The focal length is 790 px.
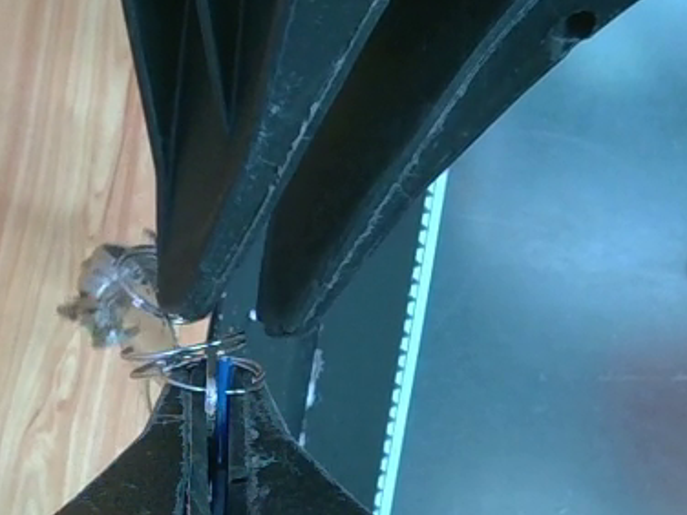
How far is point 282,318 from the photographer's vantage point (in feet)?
0.543

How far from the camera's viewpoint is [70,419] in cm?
41.4

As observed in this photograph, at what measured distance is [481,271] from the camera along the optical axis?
0.517m

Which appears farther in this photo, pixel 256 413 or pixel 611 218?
pixel 611 218

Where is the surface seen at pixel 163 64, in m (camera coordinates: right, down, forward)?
(-0.037, -0.039, 0.158)

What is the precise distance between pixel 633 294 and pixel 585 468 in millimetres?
121

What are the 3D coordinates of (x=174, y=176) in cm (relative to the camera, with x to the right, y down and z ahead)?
(-3.4, -1.6, 15.5)

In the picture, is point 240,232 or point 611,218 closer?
point 240,232

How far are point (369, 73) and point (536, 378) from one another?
1.342 ft

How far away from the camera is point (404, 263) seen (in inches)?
19.46

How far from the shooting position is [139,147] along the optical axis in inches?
17.05

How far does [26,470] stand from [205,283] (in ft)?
1.036

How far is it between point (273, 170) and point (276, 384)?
1.094 feet

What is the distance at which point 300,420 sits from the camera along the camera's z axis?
1.523ft

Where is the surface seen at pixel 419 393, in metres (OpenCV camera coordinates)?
(0.045, 0.084, 0.497)

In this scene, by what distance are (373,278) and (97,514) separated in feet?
1.343

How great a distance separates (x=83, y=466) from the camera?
416 mm

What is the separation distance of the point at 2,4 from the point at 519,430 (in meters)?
0.402

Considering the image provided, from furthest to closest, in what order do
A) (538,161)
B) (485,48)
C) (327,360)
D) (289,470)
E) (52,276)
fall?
(538,161) > (327,360) > (52,276) > (485,48) > (289,470)

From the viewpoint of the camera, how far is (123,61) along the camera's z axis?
43.0 cm

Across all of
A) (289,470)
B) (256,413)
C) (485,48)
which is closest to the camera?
(289,470)

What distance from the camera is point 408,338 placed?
49.4 centimetres
